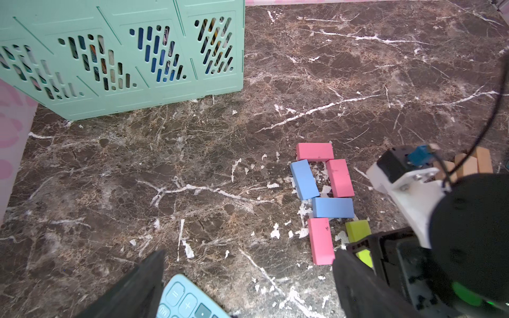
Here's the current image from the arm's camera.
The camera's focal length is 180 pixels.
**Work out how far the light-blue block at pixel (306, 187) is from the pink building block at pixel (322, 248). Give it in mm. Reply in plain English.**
The Euclidean distance from the light-blue block at pixel (306, 187) to the pink building block at pixel (322, 248) measures 87 millimetres.

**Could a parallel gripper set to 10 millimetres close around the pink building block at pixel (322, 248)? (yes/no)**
no

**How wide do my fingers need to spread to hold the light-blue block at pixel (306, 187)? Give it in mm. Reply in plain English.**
The real-world width of the light-blue block at pixel (306, 187) is close to 33 millimetres.

